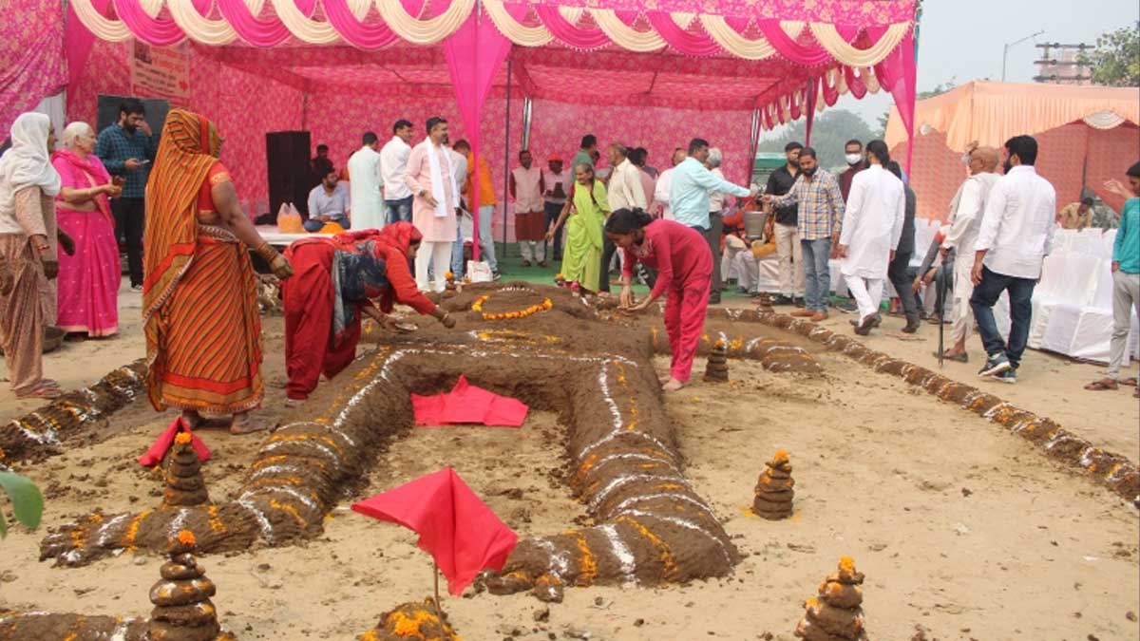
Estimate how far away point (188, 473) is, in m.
3.957
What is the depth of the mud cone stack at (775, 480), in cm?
423.0
